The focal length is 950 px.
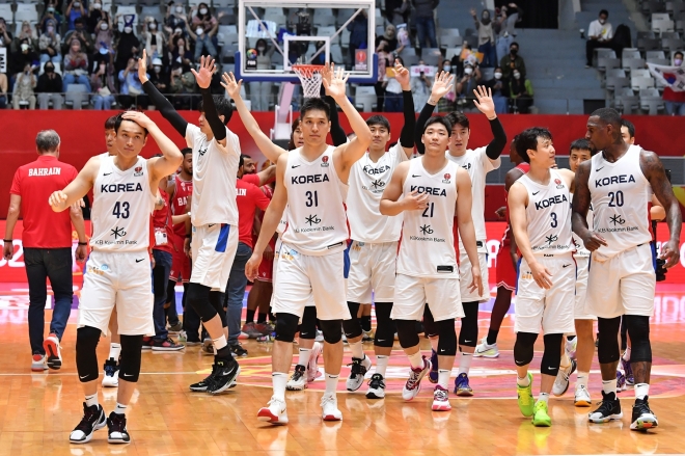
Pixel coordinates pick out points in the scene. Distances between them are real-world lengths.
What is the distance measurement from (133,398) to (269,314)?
4564 millimetres

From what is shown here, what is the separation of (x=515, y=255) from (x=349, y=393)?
7.71 ft

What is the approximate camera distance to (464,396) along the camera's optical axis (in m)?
8.40

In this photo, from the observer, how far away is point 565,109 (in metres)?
23.0

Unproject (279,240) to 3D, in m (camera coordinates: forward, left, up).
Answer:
(9.40, 0.62, -0.12)

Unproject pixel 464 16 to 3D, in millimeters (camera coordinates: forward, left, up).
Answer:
(26391, -3405, 5911)

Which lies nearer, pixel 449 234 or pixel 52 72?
pixel 449 234

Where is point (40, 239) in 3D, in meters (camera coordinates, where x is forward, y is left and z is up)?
(9.77, 3.12, -0.12)

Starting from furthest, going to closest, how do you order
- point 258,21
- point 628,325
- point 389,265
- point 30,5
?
point 30,5
point 258,21
point 389,265
point 628,325

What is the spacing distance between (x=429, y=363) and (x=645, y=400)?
2.15 m

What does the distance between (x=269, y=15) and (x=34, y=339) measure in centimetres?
1002

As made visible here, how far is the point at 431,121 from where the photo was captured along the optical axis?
7.83 meters

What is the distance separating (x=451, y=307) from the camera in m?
7.75

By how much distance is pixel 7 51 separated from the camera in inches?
838

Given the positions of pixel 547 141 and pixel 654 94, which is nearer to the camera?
pixel 547 141

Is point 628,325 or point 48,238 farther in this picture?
point 48,238

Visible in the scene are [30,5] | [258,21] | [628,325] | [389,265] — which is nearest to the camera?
[628,325]

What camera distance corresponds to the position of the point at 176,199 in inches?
447

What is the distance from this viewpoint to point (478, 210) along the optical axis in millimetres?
9242

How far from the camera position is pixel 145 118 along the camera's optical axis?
22.1ft

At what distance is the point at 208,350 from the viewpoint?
35.2ft

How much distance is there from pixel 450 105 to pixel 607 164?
46.3 ft

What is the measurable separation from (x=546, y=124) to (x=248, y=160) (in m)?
11.9
